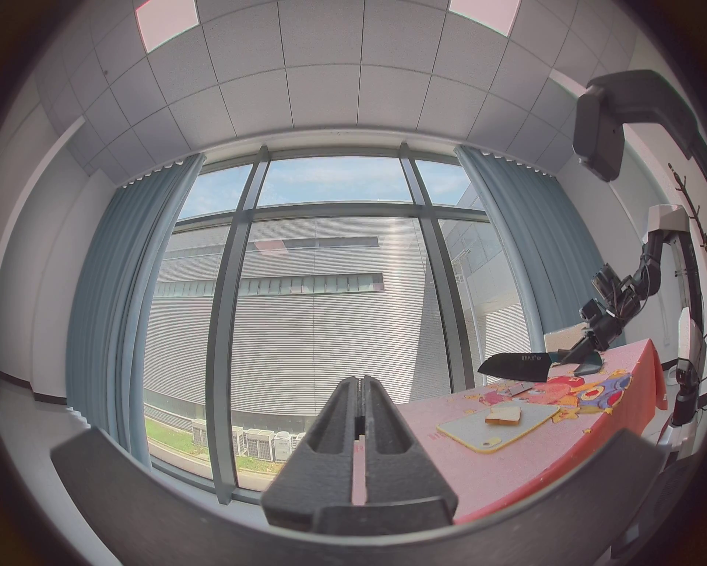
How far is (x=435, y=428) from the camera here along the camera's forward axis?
0.375 meters

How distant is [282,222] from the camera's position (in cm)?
139.7

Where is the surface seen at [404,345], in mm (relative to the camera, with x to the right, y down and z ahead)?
(323, 392, 1146)

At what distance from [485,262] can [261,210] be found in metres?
1.796

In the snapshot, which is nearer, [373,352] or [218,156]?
[373,352]

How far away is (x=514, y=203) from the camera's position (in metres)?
1.363

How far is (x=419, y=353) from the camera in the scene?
113.4cm

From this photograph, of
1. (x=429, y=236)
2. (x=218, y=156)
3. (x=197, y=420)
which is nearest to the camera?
(x=197, y=420)

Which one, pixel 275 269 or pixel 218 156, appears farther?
pixel 218 156

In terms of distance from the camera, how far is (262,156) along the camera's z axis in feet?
5.200

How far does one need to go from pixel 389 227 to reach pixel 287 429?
152.5cm

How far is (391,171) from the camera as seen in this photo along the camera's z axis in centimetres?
171.5

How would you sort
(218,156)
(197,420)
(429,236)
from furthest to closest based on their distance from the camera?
(218,156) > (429,236) > (197,420)

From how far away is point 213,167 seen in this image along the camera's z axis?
162.1 centimetres

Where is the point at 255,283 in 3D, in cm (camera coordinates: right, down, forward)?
(-65.9, 1.1, 122.6)

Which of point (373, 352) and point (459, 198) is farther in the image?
point (459, 198)

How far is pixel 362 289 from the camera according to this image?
125.0 cm

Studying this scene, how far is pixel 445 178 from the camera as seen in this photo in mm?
1782

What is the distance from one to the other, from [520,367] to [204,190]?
236.5 centimetres

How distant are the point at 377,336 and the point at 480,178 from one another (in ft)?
5.840

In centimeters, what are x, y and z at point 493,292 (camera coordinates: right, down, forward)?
(103.8, 8.0, 123.6)

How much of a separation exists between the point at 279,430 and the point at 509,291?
1851mm

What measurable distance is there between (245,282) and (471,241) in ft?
5.763
